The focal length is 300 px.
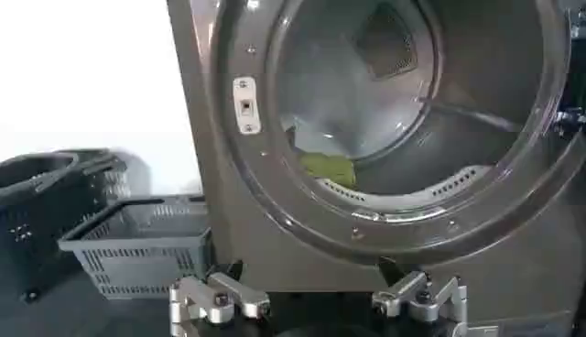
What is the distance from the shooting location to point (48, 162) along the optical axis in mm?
654

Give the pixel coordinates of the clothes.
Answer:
[329,167]
